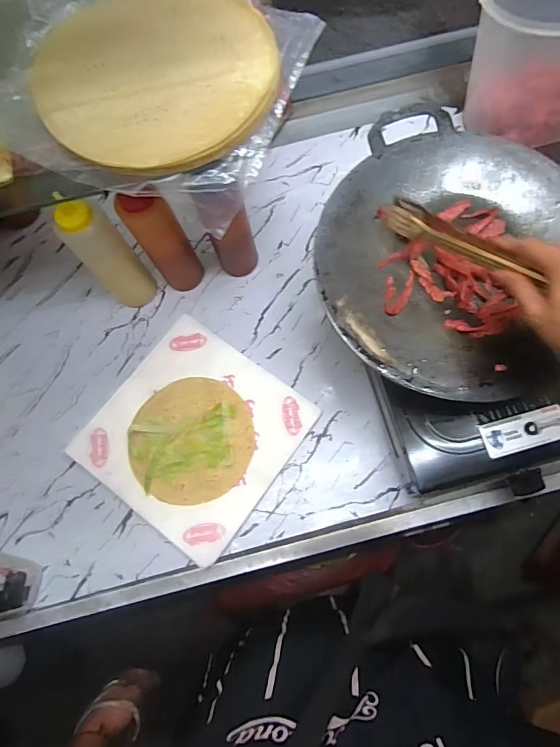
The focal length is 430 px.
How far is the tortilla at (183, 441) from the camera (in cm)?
57.6
